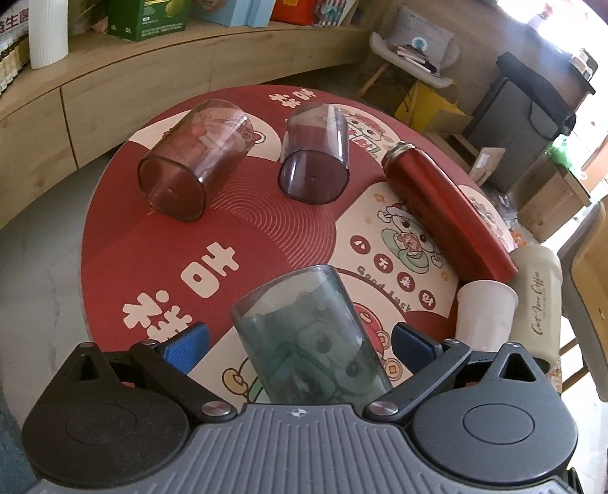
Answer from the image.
### How far is the round red table at (243, 228) from where the picture was taken?
23.3 centimeters

### What's the depth to the wooden shelf at (114, 87)?
43.0 centimeters

### Now find how far the white paper cup at (483, 315) is from the beige tumbler at (540, 300).
9.1 centimeters

### How far away does the red flask at (445, 209) sit from the point where this was shot?
26.9 centimeters

### How far is the round red table at (243, 228) to the wooden shelf at (114, 87)?
52.8 centimeters

